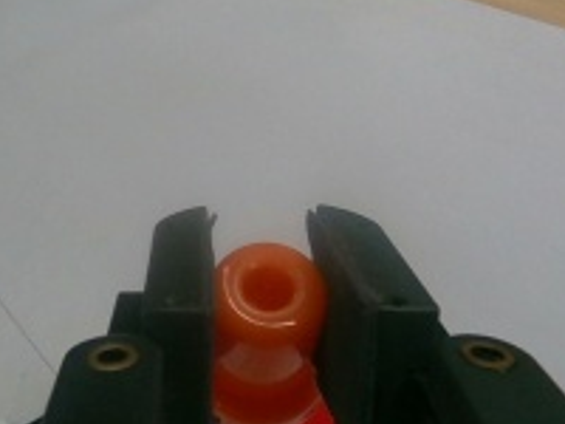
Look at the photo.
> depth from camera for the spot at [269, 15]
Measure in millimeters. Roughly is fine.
355
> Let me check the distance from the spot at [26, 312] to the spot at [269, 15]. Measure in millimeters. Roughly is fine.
226
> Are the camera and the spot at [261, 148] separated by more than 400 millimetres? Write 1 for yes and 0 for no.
0
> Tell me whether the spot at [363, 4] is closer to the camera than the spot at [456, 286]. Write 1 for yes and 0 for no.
0
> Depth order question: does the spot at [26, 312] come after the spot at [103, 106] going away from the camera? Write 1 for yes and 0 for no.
0
